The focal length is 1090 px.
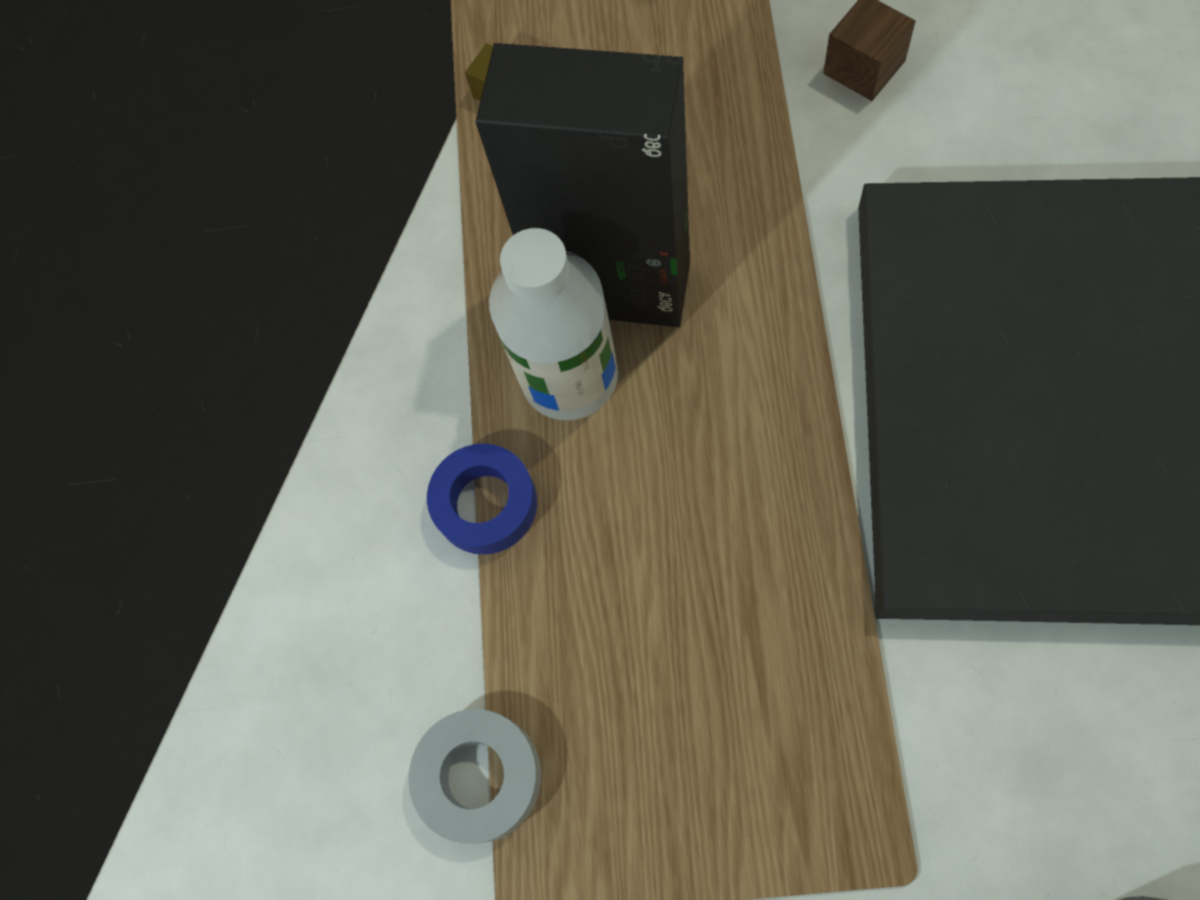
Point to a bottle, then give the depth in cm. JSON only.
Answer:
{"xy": [554, 326], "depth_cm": 51.4}

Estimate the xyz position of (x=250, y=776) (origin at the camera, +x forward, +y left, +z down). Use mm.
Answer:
(566, 181, 169)

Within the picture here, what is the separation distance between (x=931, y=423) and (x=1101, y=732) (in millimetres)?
172

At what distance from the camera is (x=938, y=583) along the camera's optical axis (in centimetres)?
53.8

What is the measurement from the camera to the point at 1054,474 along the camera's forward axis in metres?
0.550

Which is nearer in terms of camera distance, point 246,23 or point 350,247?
point 350,247

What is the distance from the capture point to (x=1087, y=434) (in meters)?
0.555

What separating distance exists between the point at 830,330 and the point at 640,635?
0.665ft

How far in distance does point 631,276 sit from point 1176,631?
0.328 meters

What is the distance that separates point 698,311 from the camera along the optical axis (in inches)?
24.62

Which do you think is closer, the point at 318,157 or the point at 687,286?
the point at 687,286

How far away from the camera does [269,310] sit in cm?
149.0

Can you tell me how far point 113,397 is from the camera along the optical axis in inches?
57.83

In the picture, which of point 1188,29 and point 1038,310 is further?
point 1188,29

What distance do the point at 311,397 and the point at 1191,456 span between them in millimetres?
1124

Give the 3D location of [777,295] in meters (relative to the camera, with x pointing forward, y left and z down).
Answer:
(0.624, -0.101, -0.088)

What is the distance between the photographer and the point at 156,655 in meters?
1.346

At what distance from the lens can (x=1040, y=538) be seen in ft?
1.773
